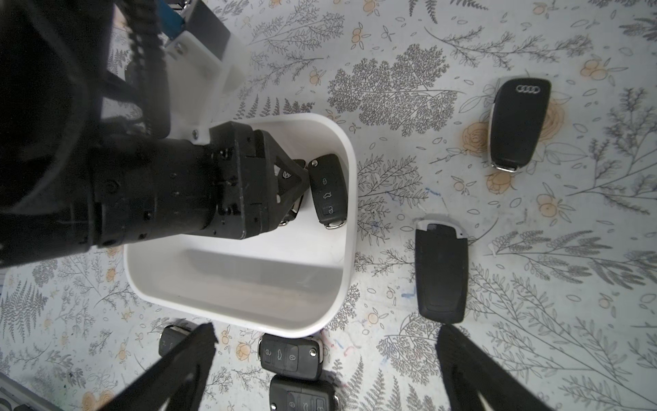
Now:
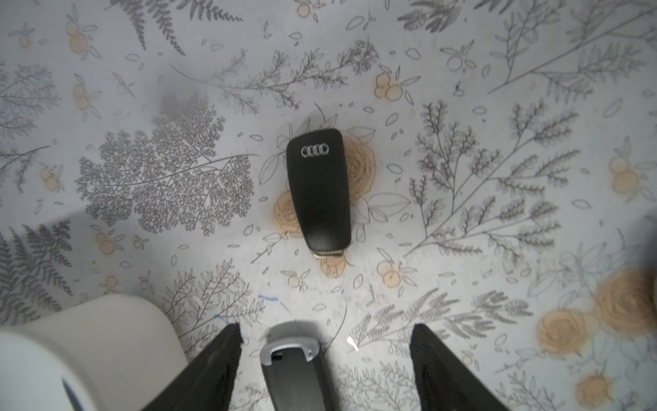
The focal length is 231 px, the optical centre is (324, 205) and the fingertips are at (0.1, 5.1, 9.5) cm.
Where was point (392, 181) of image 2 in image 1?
[574, 136]
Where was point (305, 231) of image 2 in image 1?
[493, 147]
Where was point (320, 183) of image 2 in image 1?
[521, 115]
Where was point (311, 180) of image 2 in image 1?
[514, 111]
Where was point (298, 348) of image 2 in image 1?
[452, 228]
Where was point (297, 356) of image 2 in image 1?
[449, 232]
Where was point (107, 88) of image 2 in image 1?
[375, 33]
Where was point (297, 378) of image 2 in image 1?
[445, 248]
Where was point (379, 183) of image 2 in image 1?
[562, 135]
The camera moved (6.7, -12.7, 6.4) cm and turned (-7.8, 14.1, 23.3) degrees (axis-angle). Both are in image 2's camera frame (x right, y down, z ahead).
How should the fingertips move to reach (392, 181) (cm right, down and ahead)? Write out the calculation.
In image 1: (574, 136)
Lens distortion: small
Without the rotation = (574, 136) rotated by (7.8, -14.1, -23.3) degrees = (444, 43)
Disparity in y = 43 - 181 = -138 px
Pixels from centre = 43 - 205 = -162 px
Depth = (focal length * move down - pixels from centre * move ahead) / disparity = (231 * (-12.7) - (-162) * 6.4) / (-138) = (-2933.7 - (-1036.8)) / (-138) = -1896.9 / (-138) = 13.7 cm
Right of the camera = (x - centre x) * depth / focal length = (392 - 324) * 13.7 / 231 = 4.0 cm
Down from the camera = (y - centre y) * depth / focal length = (181 - 205) * 13.7 / 231 = -1.4 cm
From the fingertips = (right, down, depth) - fingertips = (4.0, -1.4, 13.7) - (0.1, 5.1, 9.5) = (3.9, -6.5, 4.2) cm
Between the fingers? no
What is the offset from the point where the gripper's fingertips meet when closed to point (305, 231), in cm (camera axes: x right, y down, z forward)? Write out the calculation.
In image 1: (493, 147)
Lens distortion: small
Without the rotation = (493, 147) rotated by (7.8, -14.1, -23.3) degrees = (387, 74)
Disparity in y = 74 - 231 = -157 px
Pixels from centre = 74 - 205 = -131 px
Depth = (focal length * move down - pixels from centre * move ahead) / disparity = (231 * (-12.7) - (-131) * 6.4) / (-157) = (-2933.7 - (-838.4)) / (-157) = -2095.3 / (-157) = 13.3 cm
Right of the camera = (x - centre x) * depth / focal length = (305 - 324) * 13.3 / 231 = -1.1 cm
Down from the camera = (y - centre y) * depth / focal length = (231 - 205) * 13.3 / 231 = 1.5 cm
From the fingertips = (right, down, depth) - fingertips = (-1.1, 1.5, 13.3) - (0.1, 5.1, 9.5) = (-1.2, -3.6, 3.8) cm
Between the fingers? no
